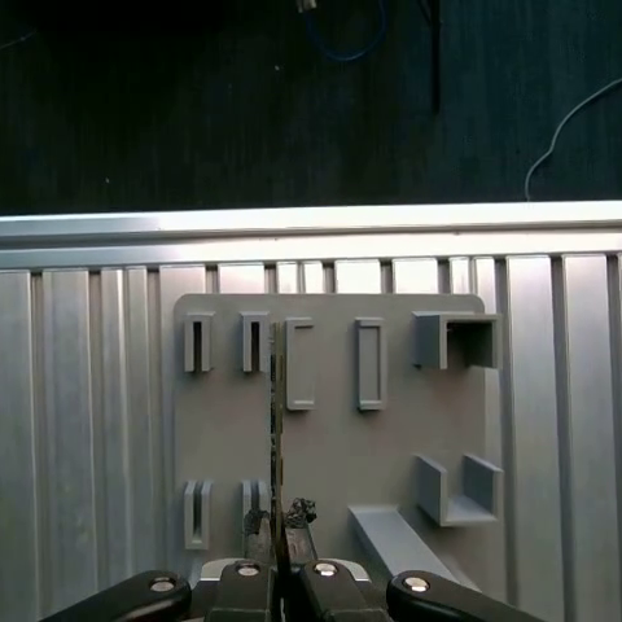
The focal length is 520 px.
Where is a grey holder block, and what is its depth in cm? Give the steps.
Pixel: (474, 506)
Opposite edges: (417, 491), (500, 491)
Apparent size = 500 − 417 = 83 px
Real size ≈ 4.8 cm
Depth = focal length × real size / apparent size = 520 × 4.8 / 83 = 30.1 cm
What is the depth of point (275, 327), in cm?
32.7
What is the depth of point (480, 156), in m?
1.191
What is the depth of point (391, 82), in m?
1.187
